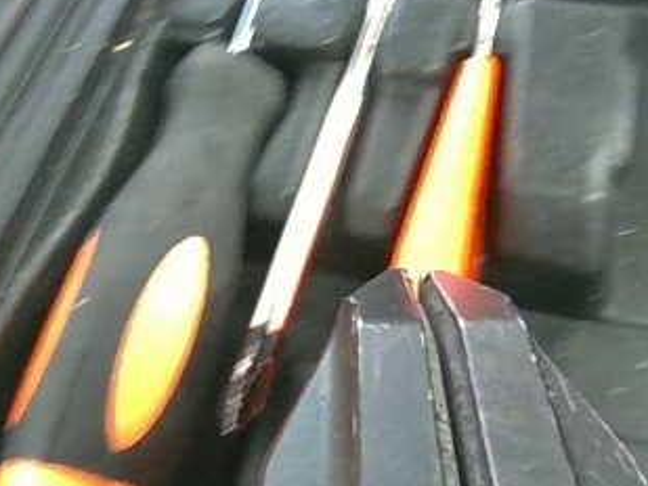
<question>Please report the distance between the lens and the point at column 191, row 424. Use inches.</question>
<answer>The depth is 4.3 inches.</answer>
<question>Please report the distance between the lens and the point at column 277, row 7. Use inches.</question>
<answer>The depth is 5.8 inches.</answer>
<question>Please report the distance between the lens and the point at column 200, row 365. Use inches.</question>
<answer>The depth is 4.4 inches.</answer>
